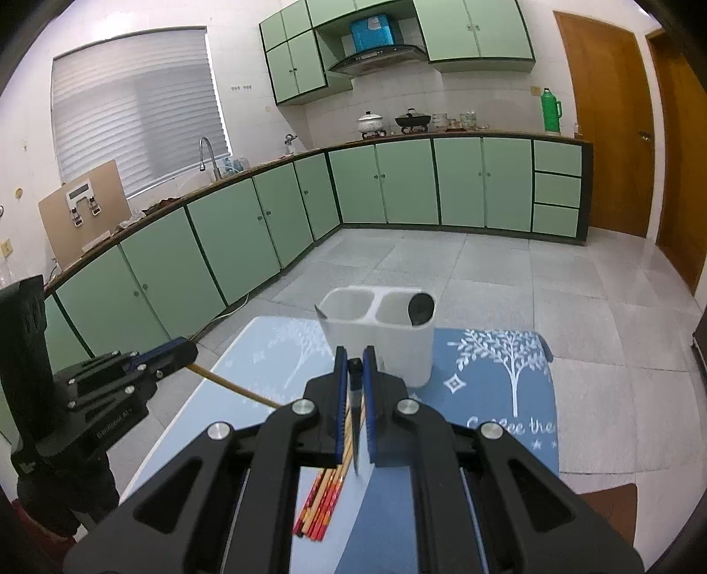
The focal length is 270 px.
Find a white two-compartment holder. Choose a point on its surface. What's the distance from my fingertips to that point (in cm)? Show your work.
Where the fingertips would meet: pixel (356, 363), depth ≈ 12.9 cm
White two-compartment holder: pixel (406, 355), depth ≈ 32.9 cm
Forward = object depth − fingertip depth = 32.9 − 12.9 = 20.0 cm
Right of the fingertips ≈ 6.4 cm
Down from the fingertips ≈ 4.8 cm
Straight-line distance = √(forward² + right² + down²) = √(20.0² + 6.4² + 4.8²) = 21.5 cm
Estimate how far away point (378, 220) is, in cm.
230.9
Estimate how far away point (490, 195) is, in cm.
168.8
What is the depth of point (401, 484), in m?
0.245
